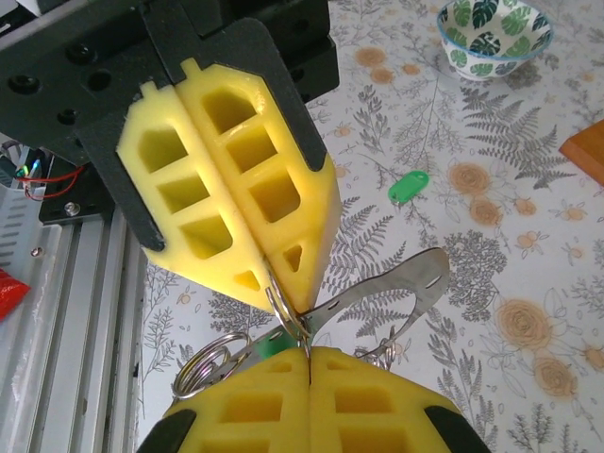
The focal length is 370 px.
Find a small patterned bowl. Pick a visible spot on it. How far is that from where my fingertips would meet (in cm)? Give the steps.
Where the fingertips would meet: at (309, 366), depth ≈ 9.3 cm
Small patterned bowl: at (489, 35), depth ≈ 45.5 cm
Ahead = object depth − fingertip depth = 45.5 − 9.3 = 36.2 cm
Right of the fingertips ≈ 22.9 cm
Down from the fingertips ≈ -27.4 cm
Total distance = √(ahead² + right² + down²) = √(36.2² + 22.9² + (-27.4)²) = 50.8 cm
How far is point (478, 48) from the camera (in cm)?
45.7
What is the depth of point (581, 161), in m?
0.363
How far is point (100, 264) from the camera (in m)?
0.340
